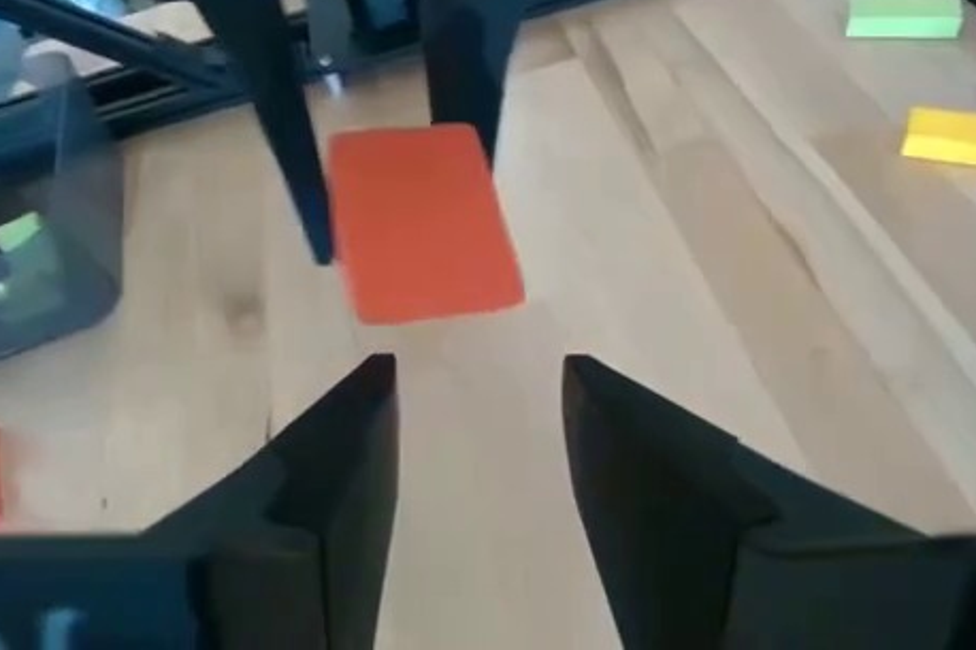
(1) Seen from the camera, to align the gripper with the yellow block located at column 953, row 137, should I move the gripper right or left?
[A] right [B] left
Solution: A
(2) Mirror the photo across its vertical centre line. From the yellow block located at column 953, row 137, which way is the small red rectangular block located at column 423, row 241 now, right or left?
[A] right [B] left
Solution: A
(3) If someone denied that the small red rectangular block located at column 423, row 241 is farther from the camera than the yellow block located at column 953, row 137, would they be wrong or right?
[A] wrong [B] right
Solution: B
